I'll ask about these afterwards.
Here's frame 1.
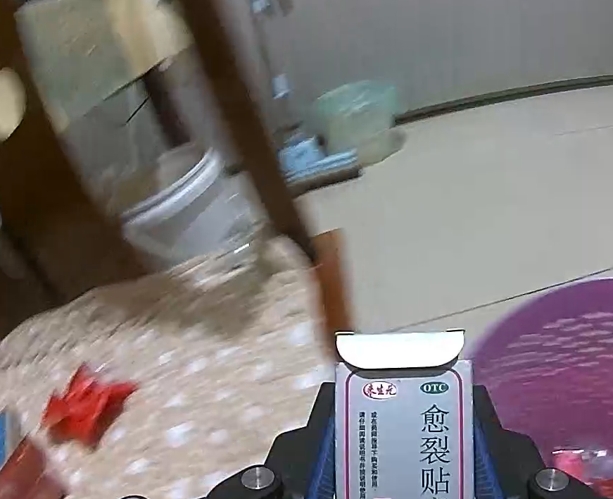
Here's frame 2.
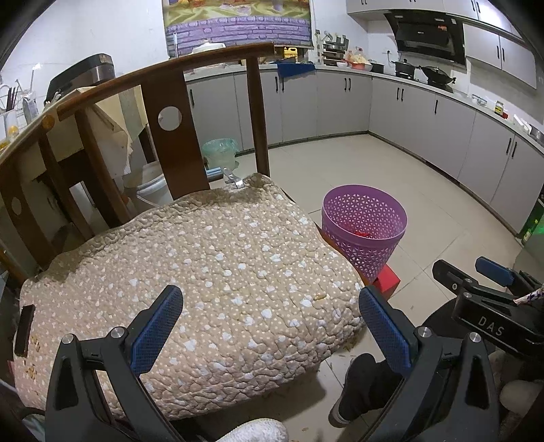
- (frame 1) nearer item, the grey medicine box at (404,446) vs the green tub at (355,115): the grey medicine box
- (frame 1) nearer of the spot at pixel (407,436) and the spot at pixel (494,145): the spot at pixel (407,436)
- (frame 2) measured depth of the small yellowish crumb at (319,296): 27.0 cm
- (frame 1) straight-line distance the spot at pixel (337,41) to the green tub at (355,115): 29.8 cm
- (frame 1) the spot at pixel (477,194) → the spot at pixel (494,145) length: 27.1 cm
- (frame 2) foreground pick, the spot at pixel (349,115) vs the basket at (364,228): the basket at (364,228)
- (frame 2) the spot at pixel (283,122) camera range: 164.0 cm
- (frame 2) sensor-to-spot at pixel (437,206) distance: 106.7 cm
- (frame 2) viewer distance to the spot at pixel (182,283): 30.6 cm
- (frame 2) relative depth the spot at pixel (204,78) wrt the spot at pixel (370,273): 70.6 cm
